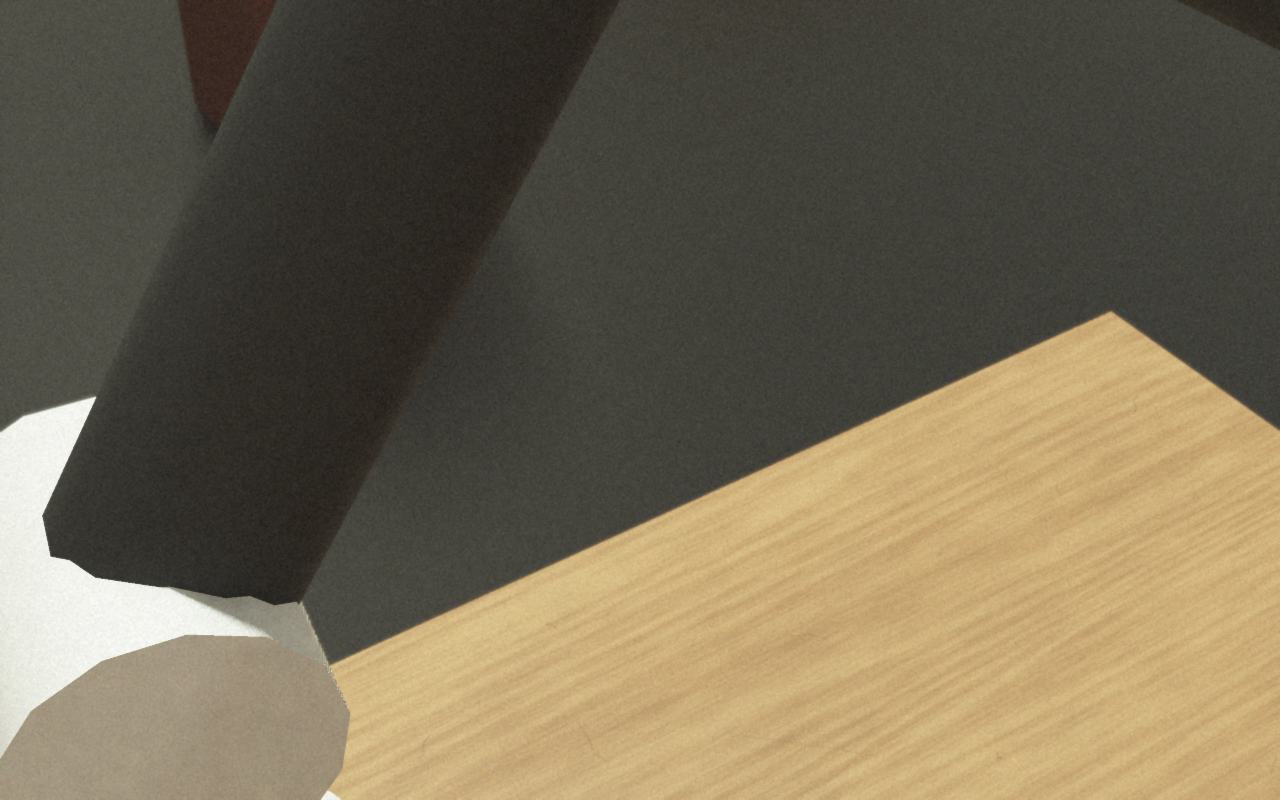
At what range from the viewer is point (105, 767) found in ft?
1.12

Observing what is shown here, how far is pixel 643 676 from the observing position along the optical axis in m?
0.52

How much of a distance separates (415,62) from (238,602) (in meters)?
0.10

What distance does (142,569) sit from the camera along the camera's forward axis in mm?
341

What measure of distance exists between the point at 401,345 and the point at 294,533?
0.04 meters

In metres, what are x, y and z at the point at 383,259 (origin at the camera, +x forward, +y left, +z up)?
(0.318, 0.040, 0.022)

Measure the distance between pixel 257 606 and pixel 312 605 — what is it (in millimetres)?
1459

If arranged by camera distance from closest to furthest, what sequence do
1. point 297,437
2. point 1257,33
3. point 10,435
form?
point 1257,33, point 297,437, point 10,435

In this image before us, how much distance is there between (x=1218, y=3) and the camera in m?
0.27

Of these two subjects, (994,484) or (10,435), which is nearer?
(10,435)

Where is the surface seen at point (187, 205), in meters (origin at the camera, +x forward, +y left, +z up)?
(0.331, 0.074, 0.032)

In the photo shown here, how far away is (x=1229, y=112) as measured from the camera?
2.41 metres

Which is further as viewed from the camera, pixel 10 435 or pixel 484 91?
pixel 10 435

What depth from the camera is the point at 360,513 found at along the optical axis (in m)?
1.88

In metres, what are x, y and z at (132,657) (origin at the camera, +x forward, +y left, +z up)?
(0.331, 0.083, -0.042)

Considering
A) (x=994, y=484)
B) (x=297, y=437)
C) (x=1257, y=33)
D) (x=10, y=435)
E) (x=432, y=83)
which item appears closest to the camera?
(x=1257, y=33)

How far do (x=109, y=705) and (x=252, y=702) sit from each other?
0.03 meters

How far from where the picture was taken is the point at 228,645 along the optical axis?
338 mm

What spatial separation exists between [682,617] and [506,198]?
0.23 m

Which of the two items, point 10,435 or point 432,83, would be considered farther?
point 10,435

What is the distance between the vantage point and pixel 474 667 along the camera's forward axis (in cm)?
52.5

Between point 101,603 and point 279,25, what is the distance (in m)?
0.10

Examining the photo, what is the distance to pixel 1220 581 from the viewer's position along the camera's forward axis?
547mm
